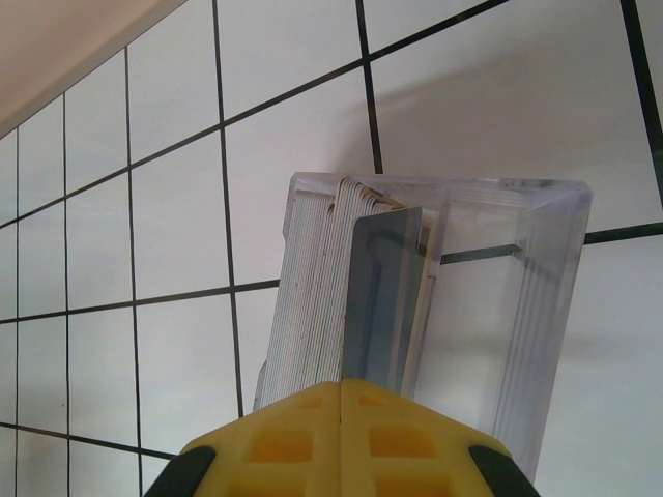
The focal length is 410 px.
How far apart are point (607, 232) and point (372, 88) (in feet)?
0.380

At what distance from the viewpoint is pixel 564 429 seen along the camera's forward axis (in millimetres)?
142

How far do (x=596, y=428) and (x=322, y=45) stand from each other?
20.4 cm

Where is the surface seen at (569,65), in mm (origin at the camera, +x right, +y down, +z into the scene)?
(87, -68, 147)

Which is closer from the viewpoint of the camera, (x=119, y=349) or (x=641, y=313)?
(x=641, y=313)

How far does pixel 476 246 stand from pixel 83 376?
1.038 ft

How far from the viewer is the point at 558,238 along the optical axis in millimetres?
146

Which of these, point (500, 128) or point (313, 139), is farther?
point (313, 139)

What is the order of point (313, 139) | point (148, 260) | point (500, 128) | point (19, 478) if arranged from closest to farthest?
point (500, 128) → point (313, 139) → point (148, 260) → point (19, 478)

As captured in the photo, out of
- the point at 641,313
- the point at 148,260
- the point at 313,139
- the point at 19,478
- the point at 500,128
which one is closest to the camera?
the point at 641,313

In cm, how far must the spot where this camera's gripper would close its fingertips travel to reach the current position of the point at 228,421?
16.3

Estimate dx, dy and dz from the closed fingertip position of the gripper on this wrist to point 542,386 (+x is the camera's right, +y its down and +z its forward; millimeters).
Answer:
(74, 14, 53)

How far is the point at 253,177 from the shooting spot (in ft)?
0.758

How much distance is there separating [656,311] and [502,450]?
0.105 meters

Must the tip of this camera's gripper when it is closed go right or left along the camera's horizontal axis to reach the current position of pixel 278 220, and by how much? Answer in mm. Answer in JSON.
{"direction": "left", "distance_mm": 30}

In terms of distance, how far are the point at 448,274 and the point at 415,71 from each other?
9.1 centimetres

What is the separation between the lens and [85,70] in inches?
13.62

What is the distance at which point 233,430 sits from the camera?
69 mm

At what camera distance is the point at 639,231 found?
0.438 ft

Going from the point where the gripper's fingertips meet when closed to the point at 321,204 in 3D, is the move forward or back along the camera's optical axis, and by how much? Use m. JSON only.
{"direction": "forward", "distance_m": 0.034}

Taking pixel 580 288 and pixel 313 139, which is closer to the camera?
pixel 580 288

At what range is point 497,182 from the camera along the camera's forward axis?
15.9 centimetres

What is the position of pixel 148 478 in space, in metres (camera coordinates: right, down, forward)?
(-0.121, 0.150, 0.269)

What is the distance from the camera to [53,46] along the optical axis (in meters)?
0.351

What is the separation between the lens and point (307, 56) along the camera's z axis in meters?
0.214

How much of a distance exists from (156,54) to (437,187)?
235 millimetres

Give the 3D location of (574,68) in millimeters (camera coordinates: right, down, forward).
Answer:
(88, -67, 146)
